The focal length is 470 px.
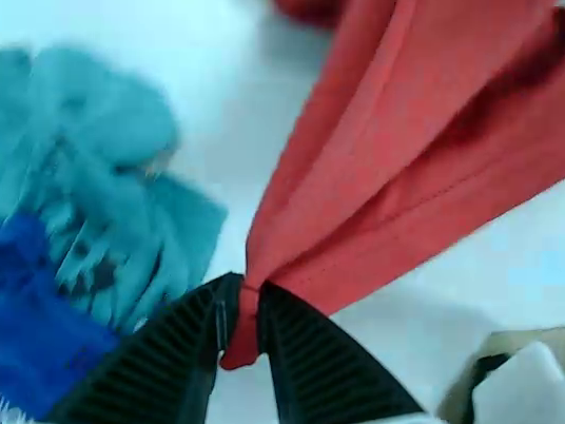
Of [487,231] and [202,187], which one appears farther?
[202,187]

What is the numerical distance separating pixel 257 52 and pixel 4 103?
0.160m

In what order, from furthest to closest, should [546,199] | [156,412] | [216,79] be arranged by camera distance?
[216,79] > [546,199] > [156,412]

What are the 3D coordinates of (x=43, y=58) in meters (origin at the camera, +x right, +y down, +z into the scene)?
(-0.132, -0.084, 0.262)

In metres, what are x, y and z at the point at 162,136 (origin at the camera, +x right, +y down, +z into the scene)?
(-0.066, -0.042, 0.264)

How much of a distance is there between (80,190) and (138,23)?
0.335 feet

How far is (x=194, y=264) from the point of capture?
0.278 meters

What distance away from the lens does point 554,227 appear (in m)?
0.230

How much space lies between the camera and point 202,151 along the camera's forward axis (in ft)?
0.908

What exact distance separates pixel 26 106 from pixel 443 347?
27.3 centimetres

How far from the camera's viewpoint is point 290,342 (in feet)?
0.345

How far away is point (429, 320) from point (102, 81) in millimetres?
220

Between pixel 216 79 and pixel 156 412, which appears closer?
pixel 156 412

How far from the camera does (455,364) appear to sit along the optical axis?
25.4cm

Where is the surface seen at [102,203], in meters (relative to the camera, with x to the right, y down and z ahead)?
(-0.100, -0.005, 0.263)

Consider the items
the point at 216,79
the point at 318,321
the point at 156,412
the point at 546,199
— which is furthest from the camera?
the point at 216,79

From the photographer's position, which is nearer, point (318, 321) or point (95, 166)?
point (318, 321)

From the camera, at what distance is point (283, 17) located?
25.2 cm

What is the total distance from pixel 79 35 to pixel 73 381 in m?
0.212

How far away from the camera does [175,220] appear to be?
0.906 feet

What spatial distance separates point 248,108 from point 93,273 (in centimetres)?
14.1

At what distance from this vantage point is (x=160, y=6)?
27.2 cm

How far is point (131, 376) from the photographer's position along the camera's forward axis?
3.55 inches
